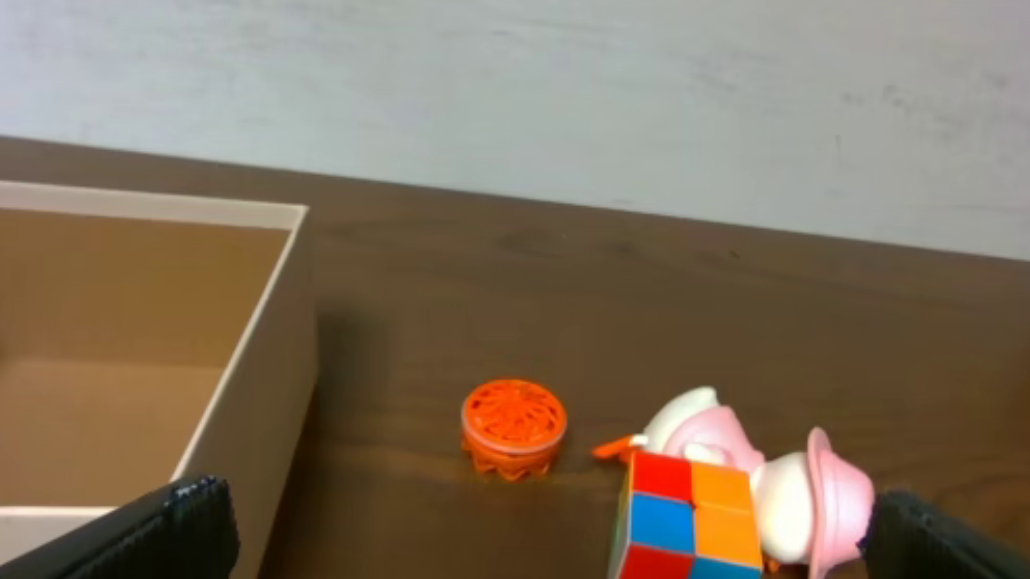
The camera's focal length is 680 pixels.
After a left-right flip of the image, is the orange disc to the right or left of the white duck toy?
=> right
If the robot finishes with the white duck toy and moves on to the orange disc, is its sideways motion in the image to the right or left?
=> left
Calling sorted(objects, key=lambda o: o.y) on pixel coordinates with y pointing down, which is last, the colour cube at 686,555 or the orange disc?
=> the colour cube
